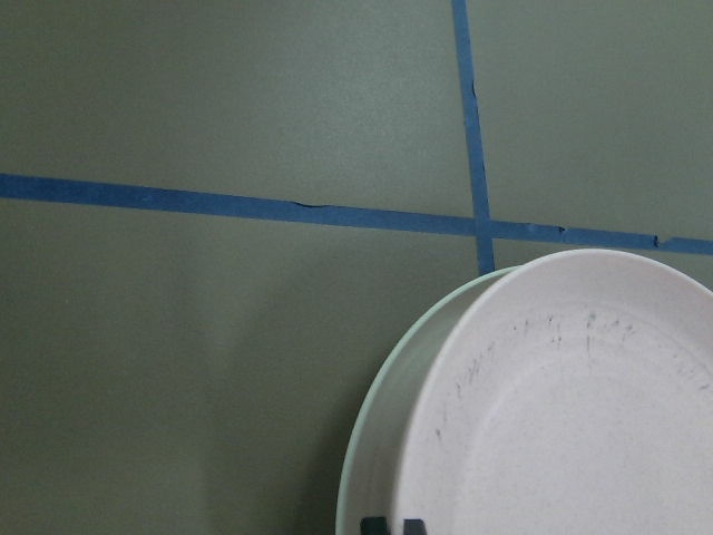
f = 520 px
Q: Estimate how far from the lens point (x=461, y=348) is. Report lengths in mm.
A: 200 millimeters
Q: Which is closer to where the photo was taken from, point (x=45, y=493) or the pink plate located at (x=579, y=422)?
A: Point (x=45, y=493)
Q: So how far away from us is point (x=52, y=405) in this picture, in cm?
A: 19.1 centimeters
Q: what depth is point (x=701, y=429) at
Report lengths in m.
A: 0.249 meters
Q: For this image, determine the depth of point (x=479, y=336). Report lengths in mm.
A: 207 millimeters
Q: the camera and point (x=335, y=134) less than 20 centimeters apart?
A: No
